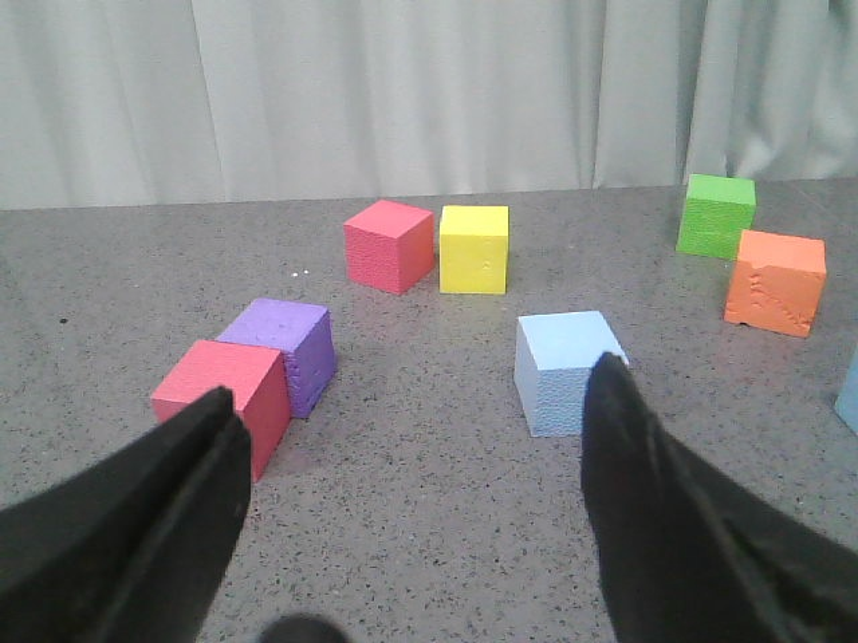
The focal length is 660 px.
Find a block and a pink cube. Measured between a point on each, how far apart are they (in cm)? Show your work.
Block: pixel (558, 347), depth ≈ 43.2 cm
Pink cube: pixel (392, 235), depth ≈ 57.6 cm
Difference across the image ≈ 14.6 cm
Depth difference = 57.6 - 43.2 = 14.4 cm
Total distance = √(difference across the image² + depth difference²) = √(14.6² + 14.4²) = 20.5 cm
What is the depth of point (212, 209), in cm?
77.7
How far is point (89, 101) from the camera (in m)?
0.735
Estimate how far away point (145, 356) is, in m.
0.534
